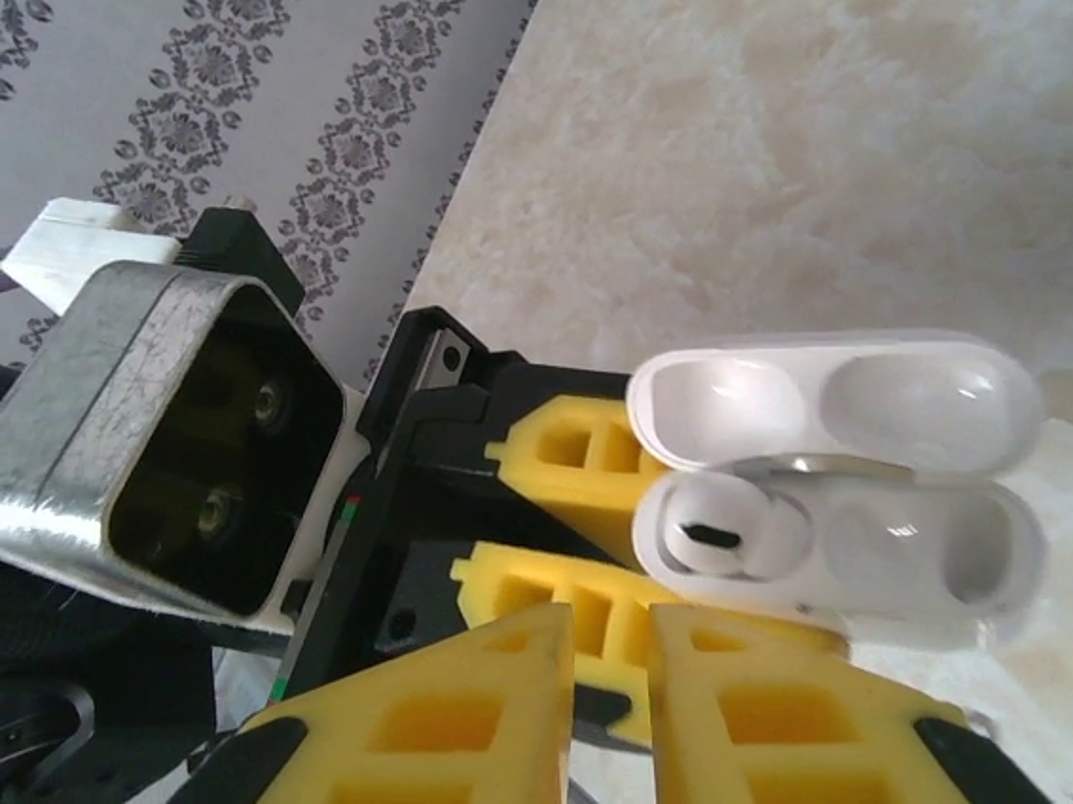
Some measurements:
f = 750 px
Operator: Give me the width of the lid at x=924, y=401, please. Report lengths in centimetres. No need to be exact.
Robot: That'd be about 2 cm.
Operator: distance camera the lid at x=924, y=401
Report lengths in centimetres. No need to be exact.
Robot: Somewhere near 10 cm.
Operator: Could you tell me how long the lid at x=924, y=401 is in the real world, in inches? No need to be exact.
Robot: 2 in or so.
